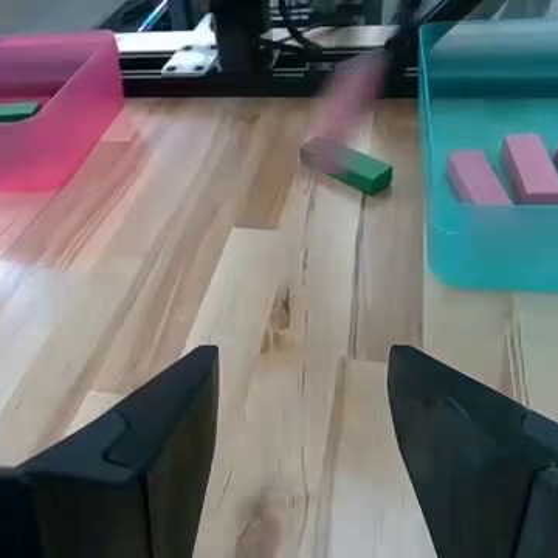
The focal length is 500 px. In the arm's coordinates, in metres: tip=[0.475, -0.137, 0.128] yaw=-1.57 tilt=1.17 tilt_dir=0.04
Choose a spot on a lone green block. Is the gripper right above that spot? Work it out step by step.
Lone green block: pixel (361, 171)
Going straight down, the gripper lands: below the image
Error right in the image ≈ 0.053 m
Error up in the image ≈ 0.270 m
Image right, in the arm's axes = (cos(yaw), sin(yaw)) = (cos(-1.57), sin(-1.57)) = (0.001, -1.000)
Image up, in the arm's axes = (-sin(yaw), cos(yaw)) = (1.000, 0.001)
Move = error right × image right + error up × image up = 0.053 × (0.001, -1.000) + 0.270 × (1.000, 0.001) = (0.270, -0.053) m
Target = tip + move = (0.475, -0.137) + (0.270, -0.053) = (0.745, -0.190) m
Distance to move = √(0.270² + (-0.053)²) = 0.275 m
Lined up (within 0.02 m)? 0.275 ≥ 0.02, so no
